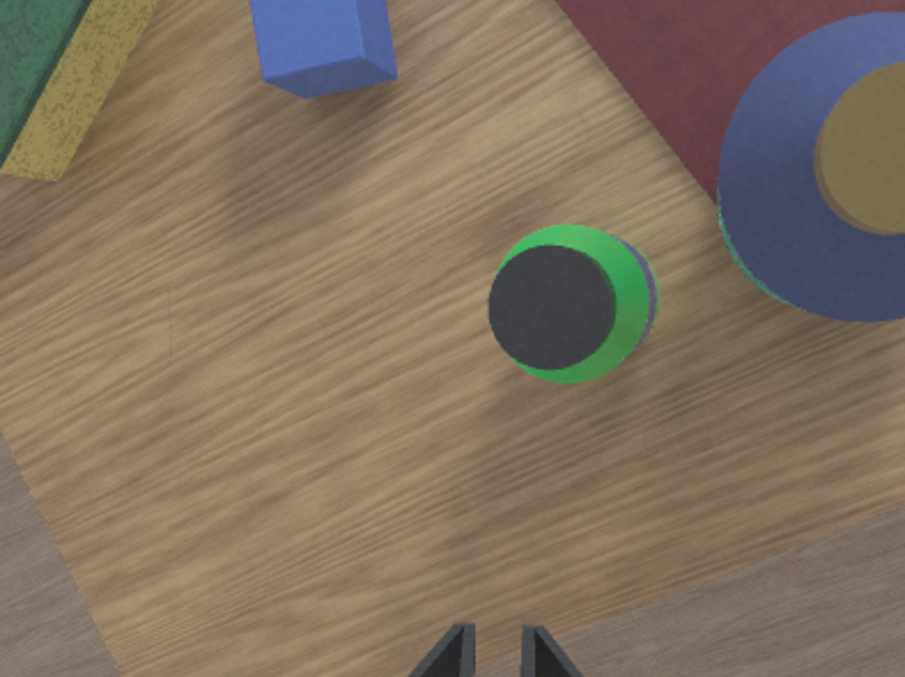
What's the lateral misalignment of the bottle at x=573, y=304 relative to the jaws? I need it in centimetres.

right 1.6

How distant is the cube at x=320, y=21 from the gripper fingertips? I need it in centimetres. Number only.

23.0

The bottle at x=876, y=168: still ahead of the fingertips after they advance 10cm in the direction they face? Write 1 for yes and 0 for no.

0

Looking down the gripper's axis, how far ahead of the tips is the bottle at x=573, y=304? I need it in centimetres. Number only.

11.0

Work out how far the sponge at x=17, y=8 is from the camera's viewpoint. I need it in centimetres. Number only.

31.9

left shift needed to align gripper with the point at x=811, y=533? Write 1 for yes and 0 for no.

0

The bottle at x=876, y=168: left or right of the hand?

right

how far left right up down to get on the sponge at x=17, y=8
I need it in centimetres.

left 15.9, up 8.6

